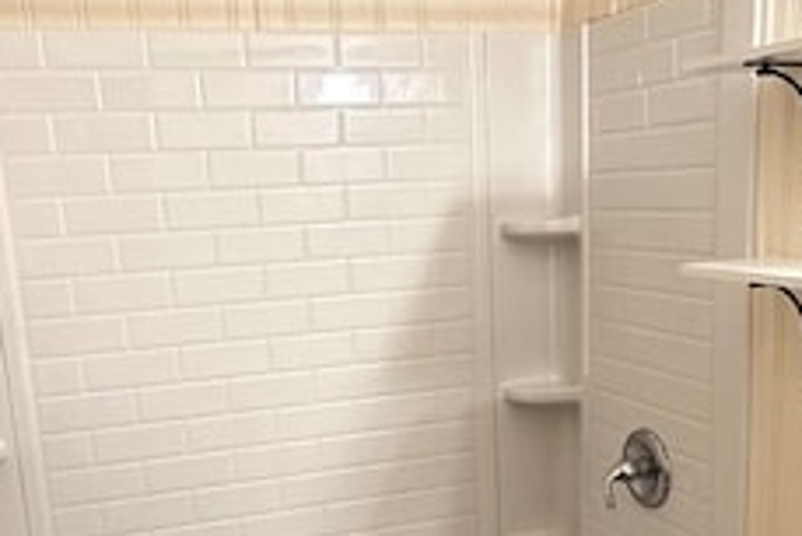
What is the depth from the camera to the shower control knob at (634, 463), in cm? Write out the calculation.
Opposite edges: (660, 437), (630, 498)
Physical size parallel to the image plane ≈ 14.7 cm
Size in pixels = sqrt((660 - 630)^2 + (498 - 437)^2) = 68 px
Focal length ≈ 1000 px
Depth = focal length * physical size / size in pixels = 1000 * 14.7 / 68 = 216.2 cm
